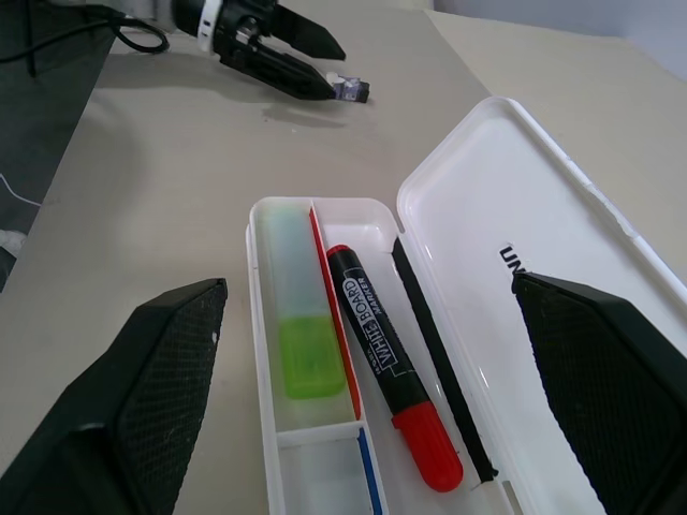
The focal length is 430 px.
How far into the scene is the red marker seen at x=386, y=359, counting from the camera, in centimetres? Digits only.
18.2
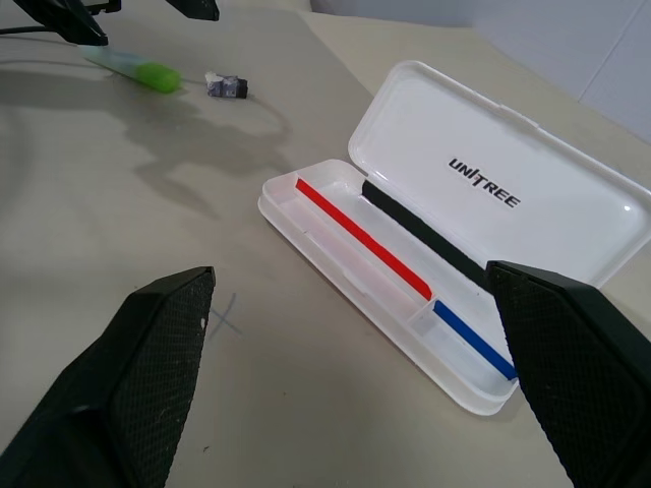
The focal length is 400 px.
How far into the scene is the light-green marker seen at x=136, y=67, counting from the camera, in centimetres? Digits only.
34.0
